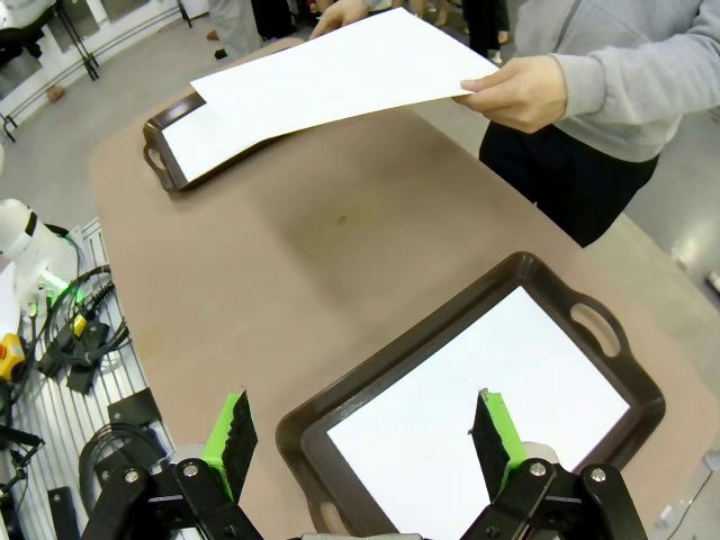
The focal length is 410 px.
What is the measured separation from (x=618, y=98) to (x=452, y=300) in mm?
320

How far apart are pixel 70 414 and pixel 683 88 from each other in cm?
110.8

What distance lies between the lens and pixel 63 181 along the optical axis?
2090mm

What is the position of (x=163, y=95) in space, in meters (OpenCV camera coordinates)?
(-1.353, -1.258, 2.355)

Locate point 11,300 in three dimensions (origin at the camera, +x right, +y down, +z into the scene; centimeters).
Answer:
(-82.9, 5.2, 70.4)

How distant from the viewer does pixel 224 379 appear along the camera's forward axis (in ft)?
1.596

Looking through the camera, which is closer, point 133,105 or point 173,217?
point 173,217

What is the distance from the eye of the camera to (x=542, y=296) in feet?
1.577

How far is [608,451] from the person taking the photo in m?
0.376

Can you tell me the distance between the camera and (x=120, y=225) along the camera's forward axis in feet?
2.114

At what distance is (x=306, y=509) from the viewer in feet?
1.311

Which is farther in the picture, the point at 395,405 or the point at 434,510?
the point at 395,405

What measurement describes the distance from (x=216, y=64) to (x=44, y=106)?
2.052 meters

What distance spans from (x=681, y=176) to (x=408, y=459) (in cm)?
220.7

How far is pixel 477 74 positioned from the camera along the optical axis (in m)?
0.396

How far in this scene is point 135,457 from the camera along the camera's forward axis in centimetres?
56.3

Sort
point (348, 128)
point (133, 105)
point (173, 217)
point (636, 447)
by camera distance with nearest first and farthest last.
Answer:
point (636, 447) → point (173, 217) → point (348, 128) → point (133, 105)

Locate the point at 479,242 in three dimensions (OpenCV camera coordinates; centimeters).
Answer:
(16.2, -5.0, 53.9)

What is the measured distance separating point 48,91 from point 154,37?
3.730 ft

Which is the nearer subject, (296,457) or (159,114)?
(296,457)

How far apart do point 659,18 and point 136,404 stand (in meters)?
1.000

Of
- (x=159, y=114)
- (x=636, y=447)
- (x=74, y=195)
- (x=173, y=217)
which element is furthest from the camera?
(x=74, y=195)

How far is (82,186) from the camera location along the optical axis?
2.021m
